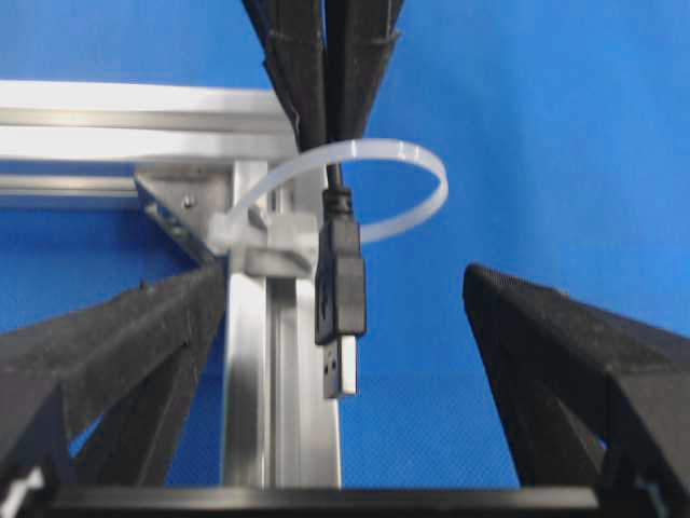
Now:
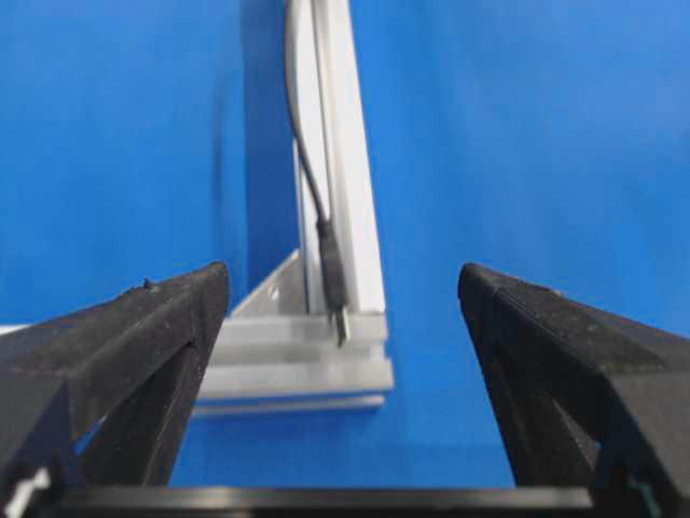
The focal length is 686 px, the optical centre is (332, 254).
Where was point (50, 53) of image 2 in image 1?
out of view
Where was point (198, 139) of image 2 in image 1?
out of view
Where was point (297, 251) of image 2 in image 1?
out of view
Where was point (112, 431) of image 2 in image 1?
on the gripper
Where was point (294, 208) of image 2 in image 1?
out of view
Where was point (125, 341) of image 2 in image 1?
on the gripper
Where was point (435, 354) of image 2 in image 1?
out of view
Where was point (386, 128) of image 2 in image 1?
out of view
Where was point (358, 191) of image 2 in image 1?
out of view
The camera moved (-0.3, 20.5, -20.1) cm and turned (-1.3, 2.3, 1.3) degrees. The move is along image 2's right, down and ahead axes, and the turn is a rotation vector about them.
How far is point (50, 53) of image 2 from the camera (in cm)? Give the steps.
Match in image 1: out of view, so can't triangulate
Depth ≈ 34.7 cm
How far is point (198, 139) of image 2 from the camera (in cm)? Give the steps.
Match in image 1: out of view, so can't triangulate
Depth ≈ 33.4 cm
